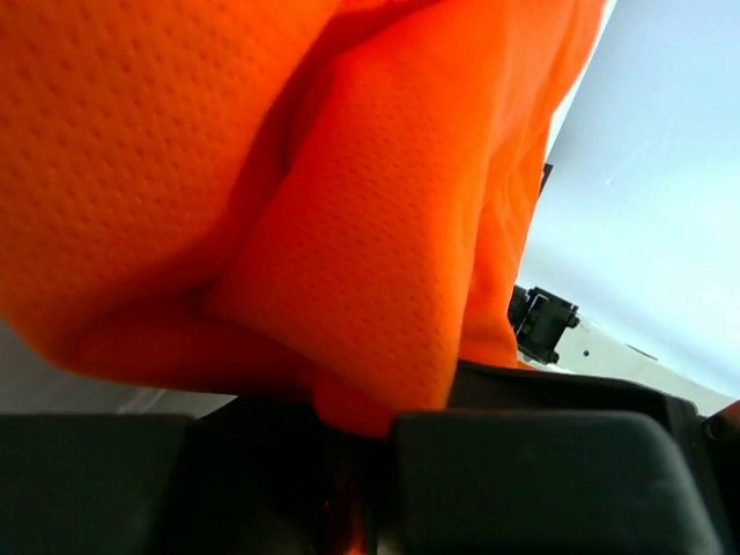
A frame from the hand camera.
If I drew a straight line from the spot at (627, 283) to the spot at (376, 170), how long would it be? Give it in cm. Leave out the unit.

89.3

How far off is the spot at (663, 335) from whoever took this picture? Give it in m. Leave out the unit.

0.843

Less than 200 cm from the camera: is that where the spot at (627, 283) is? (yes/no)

yes

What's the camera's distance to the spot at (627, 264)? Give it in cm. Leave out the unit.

80.0

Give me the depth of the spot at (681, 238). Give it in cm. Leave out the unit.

72.7

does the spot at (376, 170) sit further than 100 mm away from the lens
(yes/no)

no

